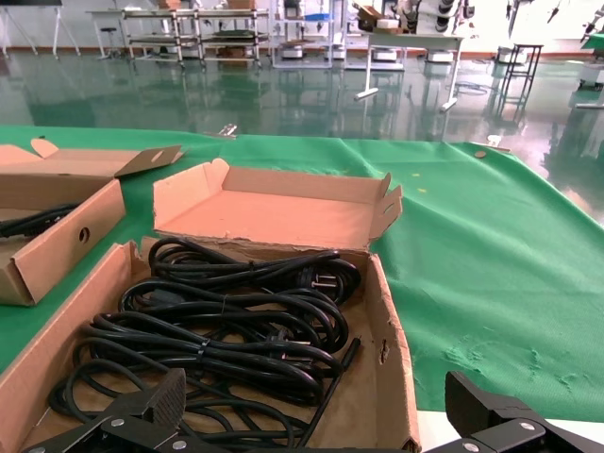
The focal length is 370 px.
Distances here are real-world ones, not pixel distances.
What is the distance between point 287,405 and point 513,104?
3.952 meters

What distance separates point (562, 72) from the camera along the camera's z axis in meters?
4.218

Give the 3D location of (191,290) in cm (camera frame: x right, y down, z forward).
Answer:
(-9.6, 5.3, 31.4)

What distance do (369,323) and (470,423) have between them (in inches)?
7.25

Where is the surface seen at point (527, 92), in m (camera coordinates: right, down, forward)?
(2.244, -1.358, 3.675)

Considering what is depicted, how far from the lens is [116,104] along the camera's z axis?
372.2 cm

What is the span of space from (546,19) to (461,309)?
15.036 ft

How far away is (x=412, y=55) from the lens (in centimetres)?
502.1

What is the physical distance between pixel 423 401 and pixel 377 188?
29.8cm

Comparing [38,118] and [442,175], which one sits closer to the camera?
[442,175]

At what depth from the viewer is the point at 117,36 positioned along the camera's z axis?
17.677 feet

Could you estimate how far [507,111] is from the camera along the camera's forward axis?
3.282 metres

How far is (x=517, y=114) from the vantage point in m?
3.232

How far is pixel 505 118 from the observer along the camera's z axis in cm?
315.9

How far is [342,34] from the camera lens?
4.525 meters

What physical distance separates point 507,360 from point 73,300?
13.14 inches

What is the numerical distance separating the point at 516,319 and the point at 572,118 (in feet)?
12.081

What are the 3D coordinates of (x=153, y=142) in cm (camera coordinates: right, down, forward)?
(-29.2, -16.5, 71.4)

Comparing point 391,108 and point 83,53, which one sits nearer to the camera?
point 391,108

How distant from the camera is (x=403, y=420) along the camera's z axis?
188 millimetres

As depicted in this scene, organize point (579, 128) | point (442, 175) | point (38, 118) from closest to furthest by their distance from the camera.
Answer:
point (442, 175), point (579, 128), point (38, 118)

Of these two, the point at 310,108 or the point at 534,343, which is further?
the point at 310,108

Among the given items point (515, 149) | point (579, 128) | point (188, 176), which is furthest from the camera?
point (579, 128)
